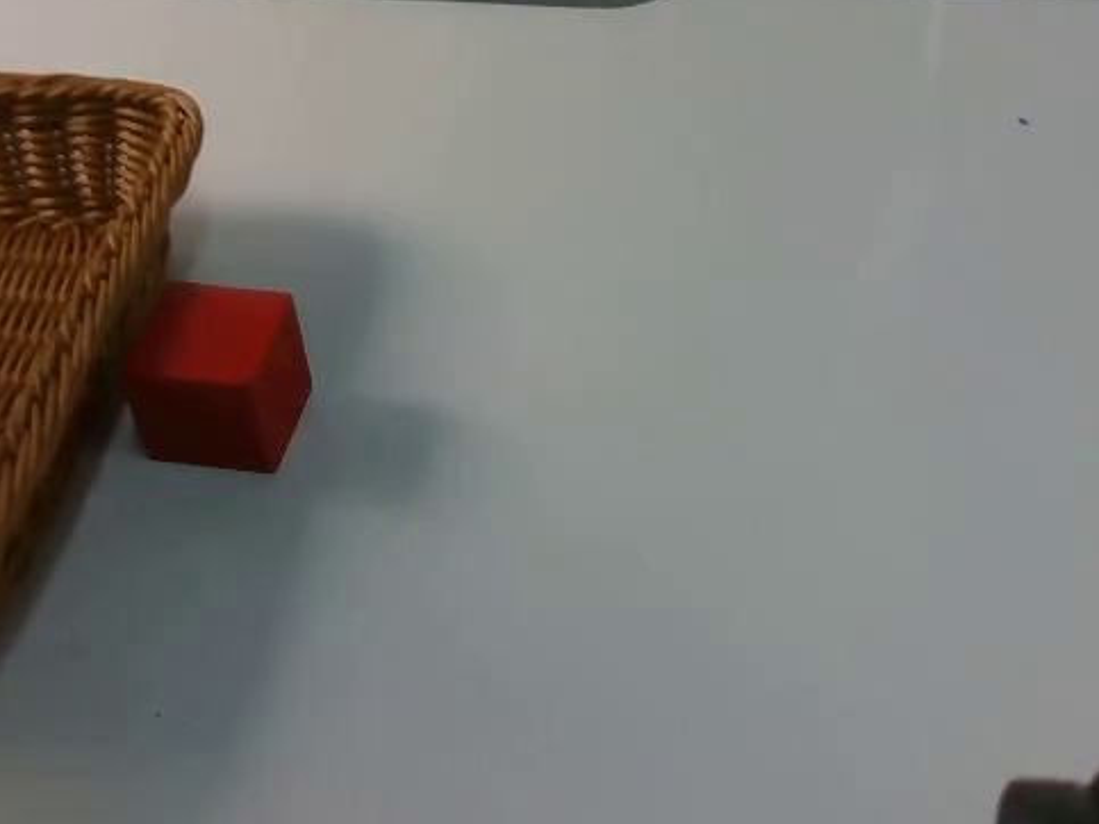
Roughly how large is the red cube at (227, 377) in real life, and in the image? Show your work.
Physical span ≈ 7.3 cm
Endpoints: (125, 367), (311, 386)
Span in pixels = √((311 - 125)² + (386 - 367)²) = 187 px
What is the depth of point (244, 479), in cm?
52.2
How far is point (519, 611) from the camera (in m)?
0.478
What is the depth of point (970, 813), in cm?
42.1
